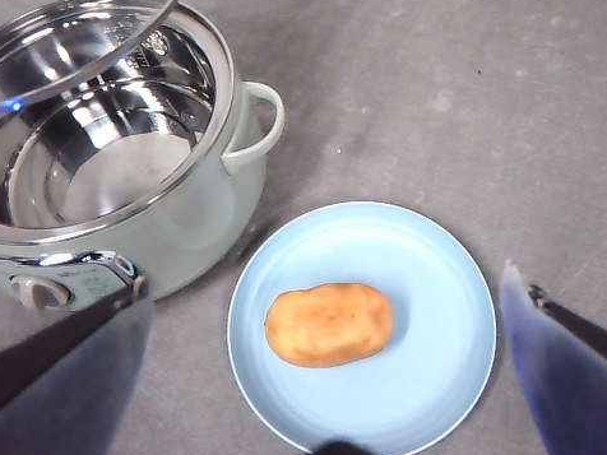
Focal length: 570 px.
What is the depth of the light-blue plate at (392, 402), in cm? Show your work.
True size ≈ 19.9 cm
Opposite edges: (230, 312), (494, 346)
Size in the image = √((494 − 230)² + (346 − 312)²) = 266 px
Distance from the camera = focal length × true size / size in the image = 570 × 19.9 / 266 = 42.6 cm
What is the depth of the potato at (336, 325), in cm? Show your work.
True size ≈ 9.0 cm
Opposite edges: (265, 325), (392, 325)
Size in the image = 392 − 265 = 127 px
Distance from the camera = focal length × true size / size in the image = 570 × 9.0 / 127 = 40.4 cm
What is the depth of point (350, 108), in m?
0.572
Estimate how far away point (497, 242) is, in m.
0.480
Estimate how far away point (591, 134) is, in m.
0.527
